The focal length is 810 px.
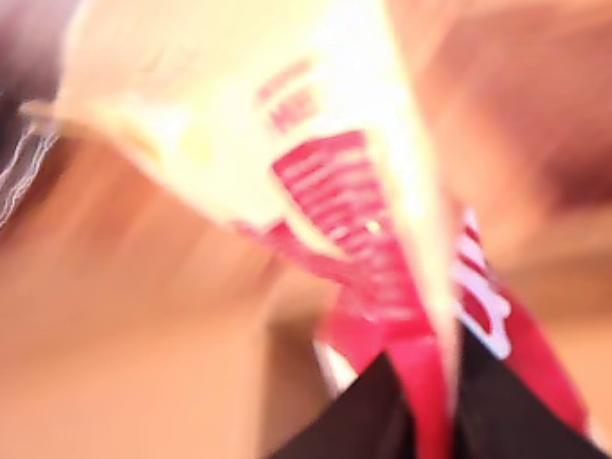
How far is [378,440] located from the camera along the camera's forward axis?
0.308ft

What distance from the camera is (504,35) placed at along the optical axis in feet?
0.683

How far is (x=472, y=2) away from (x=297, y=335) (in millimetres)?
137

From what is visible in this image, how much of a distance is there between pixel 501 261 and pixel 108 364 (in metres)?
0.168

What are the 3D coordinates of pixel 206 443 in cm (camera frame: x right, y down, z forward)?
(-3.3, 7.3, 29.3)

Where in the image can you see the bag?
[303,177]

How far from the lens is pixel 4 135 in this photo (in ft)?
1.684

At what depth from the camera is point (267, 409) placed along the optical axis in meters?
0.284

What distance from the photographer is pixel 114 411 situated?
12.84 inches

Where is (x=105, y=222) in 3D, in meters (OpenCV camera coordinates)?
(-0.109, -0.005, 0.468)

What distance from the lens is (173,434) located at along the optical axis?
0.304 meters

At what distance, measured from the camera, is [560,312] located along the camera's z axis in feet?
0.905

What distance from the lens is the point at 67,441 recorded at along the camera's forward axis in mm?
336
